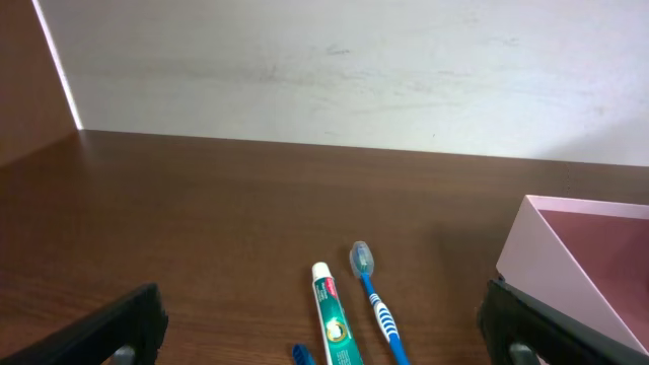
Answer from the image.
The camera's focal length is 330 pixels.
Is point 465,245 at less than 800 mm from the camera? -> Yes
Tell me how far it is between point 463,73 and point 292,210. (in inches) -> Roughly 14.5 in
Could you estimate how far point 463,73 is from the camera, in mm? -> Roughly 546 mm
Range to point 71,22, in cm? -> Roughly 56.4 cm
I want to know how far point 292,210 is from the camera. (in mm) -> Roughly 438 mm
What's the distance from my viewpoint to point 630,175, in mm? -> Roughly 560 mm
